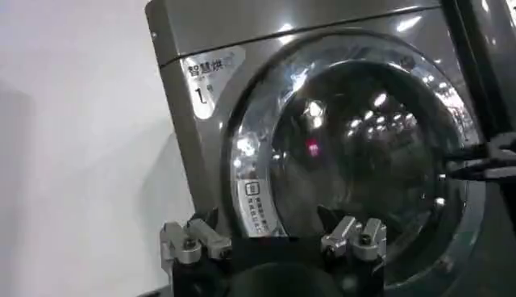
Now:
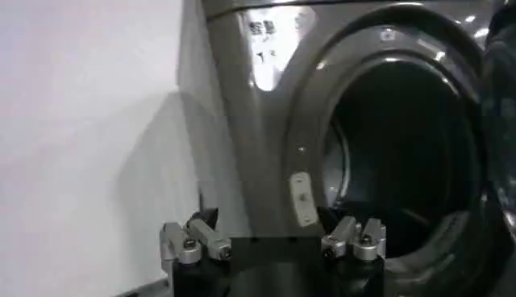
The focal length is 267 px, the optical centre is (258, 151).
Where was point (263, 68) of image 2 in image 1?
[200, 100]
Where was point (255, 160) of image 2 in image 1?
[200, 174]
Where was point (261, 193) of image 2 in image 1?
[207, 200]
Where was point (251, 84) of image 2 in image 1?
[192, 114]
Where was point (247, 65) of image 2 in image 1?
[188, 100]
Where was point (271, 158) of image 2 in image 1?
[212, 172]
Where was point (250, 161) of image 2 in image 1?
[196, 175]
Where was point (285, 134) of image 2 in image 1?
[224, 151]
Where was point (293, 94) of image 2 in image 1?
[228, 119]
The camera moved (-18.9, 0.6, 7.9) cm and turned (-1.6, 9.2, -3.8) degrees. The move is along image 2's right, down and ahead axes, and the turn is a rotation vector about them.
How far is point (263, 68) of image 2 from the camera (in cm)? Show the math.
Same point in image 1: (200, 100)
Lens distortion: small
With the camera's turn undone = (200, 100) rotated by (1.6, -9.2, 3.8) degrees = (157, 84)
Disparity in x = 157 - 263 = -106 px
Pixels from centre = 157 - 258 = -101 px
Depth = (focal length · move right - pixels from centre · move ahead) / disparity = (267 · (-18.9) - (-101) · 7.9) / (-106) = (-5046.3 - (-797.9)) / (-106) = -4248.4 / (-106) = 40.1 cm
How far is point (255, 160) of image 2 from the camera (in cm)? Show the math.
Same point in image 1: (200, 174)
Lens distortion: small
With the camera's turn undone = (200, 174) rotated by (1.6, -9.2, 3.8) degrees = (152, 162)
Disparity in x = 152 - 255 = -103 px
Pixels from centre = 152 - 258 = -106 px
Depth = (focal length · move right - pixels from centre · move ahead) / disparity = (267 · (-18.9) - (-106) · 7.9) / (-103) = (-5046.3 - (-837.4)) / (-103) = -4208.9 / (-103) = 40.9 cm
